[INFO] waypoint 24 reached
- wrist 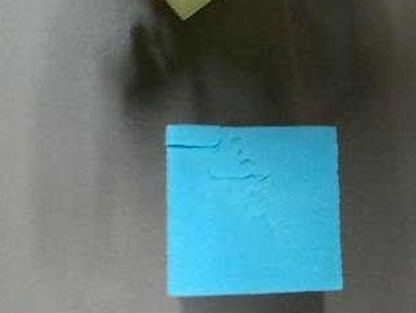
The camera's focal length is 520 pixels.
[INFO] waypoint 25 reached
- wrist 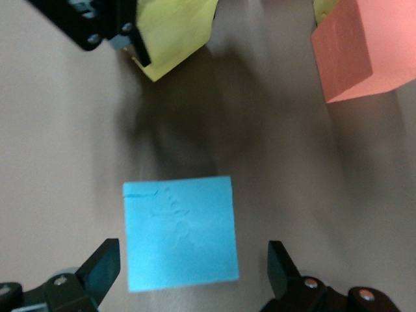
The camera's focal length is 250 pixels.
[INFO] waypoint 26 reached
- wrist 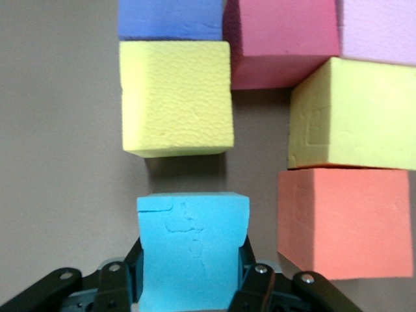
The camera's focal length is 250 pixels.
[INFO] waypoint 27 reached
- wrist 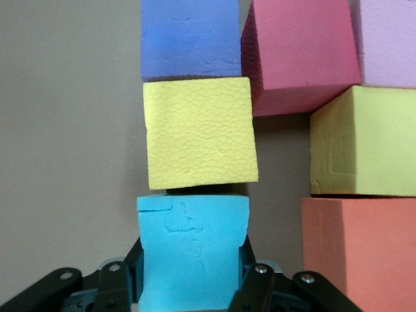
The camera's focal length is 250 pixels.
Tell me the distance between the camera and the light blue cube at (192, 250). The depth is 5.2 in.
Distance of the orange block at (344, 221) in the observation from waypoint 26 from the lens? Estimated at 5.6 in.
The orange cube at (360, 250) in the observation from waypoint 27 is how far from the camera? Approximately 5.4 in.
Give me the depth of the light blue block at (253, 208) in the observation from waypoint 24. It's about 7.1 in away.
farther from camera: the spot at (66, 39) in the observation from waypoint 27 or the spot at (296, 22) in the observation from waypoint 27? Probably the spot at (66, 39) in the observation from waypoint 27.
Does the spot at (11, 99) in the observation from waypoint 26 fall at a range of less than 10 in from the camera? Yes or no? yes
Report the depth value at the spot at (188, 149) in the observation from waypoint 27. Its depth is about 5.4 in.
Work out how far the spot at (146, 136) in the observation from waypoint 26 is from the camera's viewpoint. I'd estimate 5.2 in.
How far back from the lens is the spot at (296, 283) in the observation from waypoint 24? About 7.0 in.
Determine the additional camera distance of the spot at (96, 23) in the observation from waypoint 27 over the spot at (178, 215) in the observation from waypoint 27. The gap is 2.9 in.
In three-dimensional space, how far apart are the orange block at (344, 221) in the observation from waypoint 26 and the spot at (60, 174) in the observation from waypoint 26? Roughly 7.7 in.
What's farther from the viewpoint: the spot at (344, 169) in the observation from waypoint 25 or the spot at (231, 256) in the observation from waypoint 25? The spot at (344, 169) in the observation from waypoint 25 is further.
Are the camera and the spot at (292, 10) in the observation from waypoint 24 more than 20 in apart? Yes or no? no
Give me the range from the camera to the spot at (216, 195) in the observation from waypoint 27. Estimated at 5.4 in.
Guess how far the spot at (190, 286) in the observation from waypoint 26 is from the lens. Close to 5.2 in.
